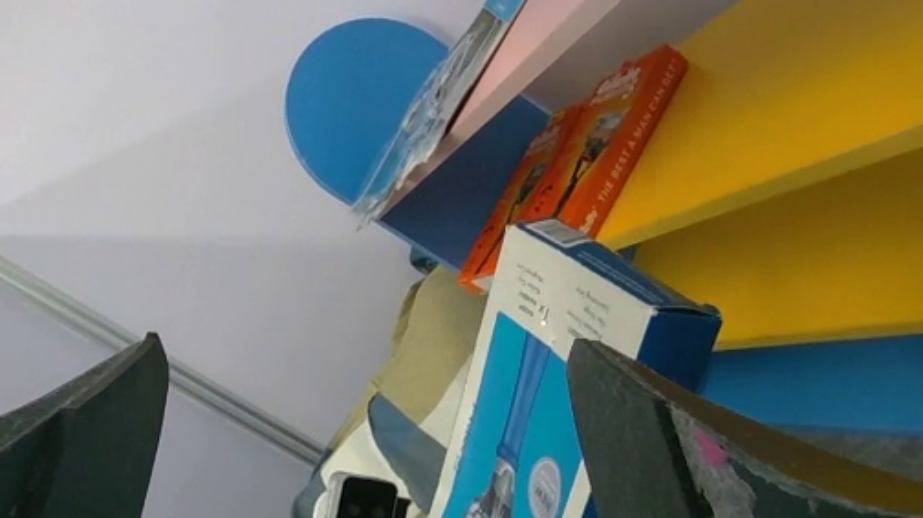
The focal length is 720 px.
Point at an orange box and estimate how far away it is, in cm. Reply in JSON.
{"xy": [544, 147], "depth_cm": 66.6}
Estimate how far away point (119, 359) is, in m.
0.13
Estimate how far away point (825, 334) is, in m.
0.45
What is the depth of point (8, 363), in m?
1.04
